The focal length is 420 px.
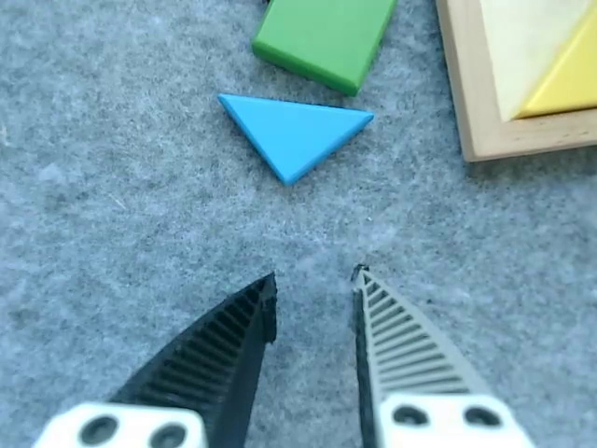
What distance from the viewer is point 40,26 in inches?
5.19

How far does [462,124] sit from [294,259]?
2.49 inches

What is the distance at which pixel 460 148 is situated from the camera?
129 millimetres

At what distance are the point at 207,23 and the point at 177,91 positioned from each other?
0.02 meters

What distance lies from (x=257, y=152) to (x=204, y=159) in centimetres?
1.6

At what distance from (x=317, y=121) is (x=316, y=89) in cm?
1.5

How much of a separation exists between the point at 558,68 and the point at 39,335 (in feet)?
0.56

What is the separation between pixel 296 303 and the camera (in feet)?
0.41

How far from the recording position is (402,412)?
0.07 metres

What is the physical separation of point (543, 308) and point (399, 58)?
87mm

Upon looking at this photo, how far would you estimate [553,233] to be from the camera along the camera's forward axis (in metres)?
0.13

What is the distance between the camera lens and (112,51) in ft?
0.43

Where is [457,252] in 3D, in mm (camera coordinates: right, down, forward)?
(48, 8, 127)

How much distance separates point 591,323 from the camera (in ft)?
0.41

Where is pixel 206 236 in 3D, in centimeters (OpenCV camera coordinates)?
(-2.8, 0.3, 12.7)

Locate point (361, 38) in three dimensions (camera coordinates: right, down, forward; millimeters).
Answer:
(18, -54, 122)

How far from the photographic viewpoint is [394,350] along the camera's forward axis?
0.09 m

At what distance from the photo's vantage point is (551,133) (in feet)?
0.40
